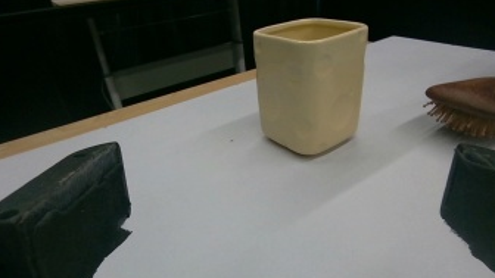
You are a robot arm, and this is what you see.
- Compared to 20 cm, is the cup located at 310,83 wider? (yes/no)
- No.
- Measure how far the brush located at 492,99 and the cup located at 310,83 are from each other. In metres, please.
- Roughly 0.177 m in a straight line.
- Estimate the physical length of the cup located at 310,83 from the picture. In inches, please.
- 5.5 in.
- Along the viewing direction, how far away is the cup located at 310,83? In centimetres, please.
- I'd say 26.3 cm.
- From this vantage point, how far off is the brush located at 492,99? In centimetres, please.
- Around 29.4 cm.
